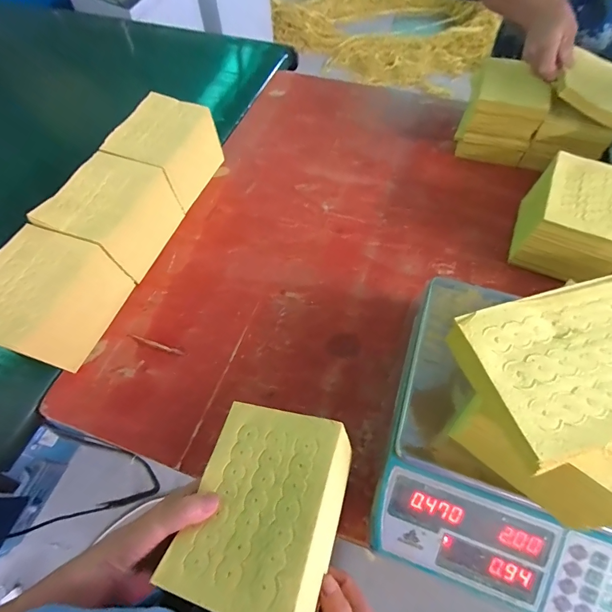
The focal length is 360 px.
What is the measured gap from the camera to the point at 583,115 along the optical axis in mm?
597

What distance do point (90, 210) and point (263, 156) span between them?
0.351 m

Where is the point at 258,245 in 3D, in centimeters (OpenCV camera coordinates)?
(-8.3, -10.6, 62.4)

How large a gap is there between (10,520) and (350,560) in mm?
1095

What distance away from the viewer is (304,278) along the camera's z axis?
584 mm

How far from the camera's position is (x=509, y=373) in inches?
10.70

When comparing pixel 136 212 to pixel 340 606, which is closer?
pixel 340 606

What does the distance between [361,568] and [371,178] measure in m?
1.236

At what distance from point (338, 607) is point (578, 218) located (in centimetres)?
54.1

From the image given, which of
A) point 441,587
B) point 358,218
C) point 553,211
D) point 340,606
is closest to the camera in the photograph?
point 340,606

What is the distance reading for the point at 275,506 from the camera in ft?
0.992

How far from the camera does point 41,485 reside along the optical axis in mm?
940

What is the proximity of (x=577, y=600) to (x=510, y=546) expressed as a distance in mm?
70

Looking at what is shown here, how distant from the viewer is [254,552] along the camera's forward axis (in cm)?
28.3

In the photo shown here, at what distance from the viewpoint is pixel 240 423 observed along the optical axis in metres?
0.363

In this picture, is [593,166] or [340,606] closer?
[340,606]

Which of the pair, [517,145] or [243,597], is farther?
[517,145]

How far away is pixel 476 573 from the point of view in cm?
34.9

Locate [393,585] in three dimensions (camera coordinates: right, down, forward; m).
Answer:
(0.287, 0.919, 1.167)

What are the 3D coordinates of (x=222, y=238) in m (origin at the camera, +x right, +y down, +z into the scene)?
(-0.149, -0.120, 0.635)

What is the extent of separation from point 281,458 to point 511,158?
69.0 cm

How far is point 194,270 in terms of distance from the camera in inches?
23.54

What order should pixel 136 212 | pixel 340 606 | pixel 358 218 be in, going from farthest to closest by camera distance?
pixel 358 218 → pixel 136 212 → pixel 340 606
